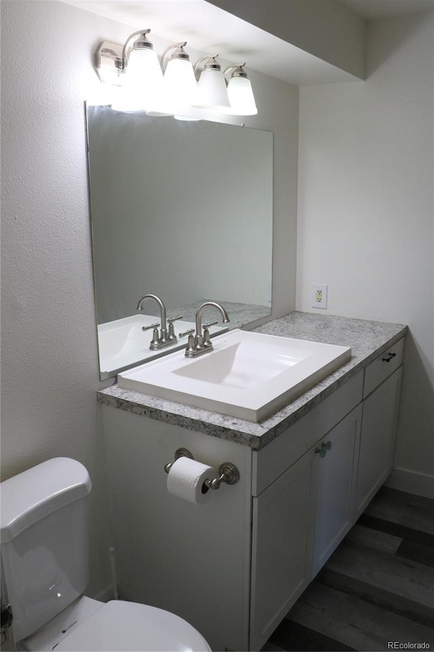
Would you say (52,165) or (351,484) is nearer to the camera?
(52,165)

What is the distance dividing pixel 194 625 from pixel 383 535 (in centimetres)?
97

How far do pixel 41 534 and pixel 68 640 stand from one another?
255 mm

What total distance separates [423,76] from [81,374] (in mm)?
1815

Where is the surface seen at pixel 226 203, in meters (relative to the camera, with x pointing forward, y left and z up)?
(2.23, -0.04, 0.50)

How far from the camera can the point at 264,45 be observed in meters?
1.83

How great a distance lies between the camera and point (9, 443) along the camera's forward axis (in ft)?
4.75

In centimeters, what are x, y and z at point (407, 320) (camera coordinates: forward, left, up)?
(244, -86, 2)

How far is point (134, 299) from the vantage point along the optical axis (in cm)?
180

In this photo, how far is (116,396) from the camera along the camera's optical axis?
165cm

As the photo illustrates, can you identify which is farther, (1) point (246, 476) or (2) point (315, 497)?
(2) point (315, 497)

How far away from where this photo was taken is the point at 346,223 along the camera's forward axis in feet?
8.25

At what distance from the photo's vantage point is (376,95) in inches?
92.1

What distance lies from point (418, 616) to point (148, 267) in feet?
4.92

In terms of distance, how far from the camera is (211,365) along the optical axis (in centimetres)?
195

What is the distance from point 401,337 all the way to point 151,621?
1.61m

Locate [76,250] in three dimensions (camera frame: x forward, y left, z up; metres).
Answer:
(1.56, 0.40, 0.22)

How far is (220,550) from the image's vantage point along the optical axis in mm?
1541

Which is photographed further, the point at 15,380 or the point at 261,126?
the point at 261,126

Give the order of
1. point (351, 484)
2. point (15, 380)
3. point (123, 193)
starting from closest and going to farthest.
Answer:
point (15, 380) → point (123, 193) → point (351, 484)

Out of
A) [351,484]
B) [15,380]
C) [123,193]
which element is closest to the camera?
[15,380]

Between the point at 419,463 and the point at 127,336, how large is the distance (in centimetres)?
158

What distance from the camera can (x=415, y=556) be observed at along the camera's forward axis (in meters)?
2.13
